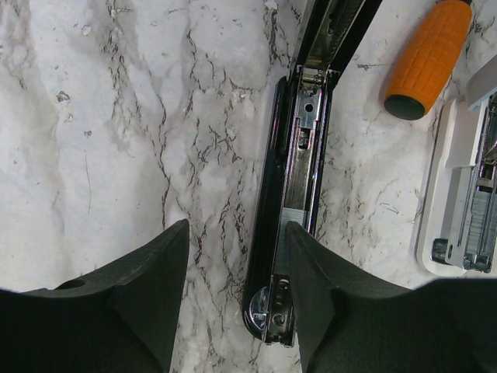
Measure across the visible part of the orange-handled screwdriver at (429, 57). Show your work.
True size ≈ 2.8 cm
Opposite edges: (406, 44), (451, 71)
Size in the image = √((451 − 406)² + (71 − 44)²) = 52 px
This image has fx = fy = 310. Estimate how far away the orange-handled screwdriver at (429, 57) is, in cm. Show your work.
Distance from the camera = focal length × true size ÷ size in the image = 310 × 2.8 ÷ 52 = 16.7 cm
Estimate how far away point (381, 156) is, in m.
0.181
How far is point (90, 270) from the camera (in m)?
0.180
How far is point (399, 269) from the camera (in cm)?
18.4
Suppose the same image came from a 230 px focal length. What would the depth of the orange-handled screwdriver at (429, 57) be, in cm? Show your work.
Distance from the camera = focal length × true size ÷ size in the image = 230 × 2.8 ÷ 52 = 12.4 cm
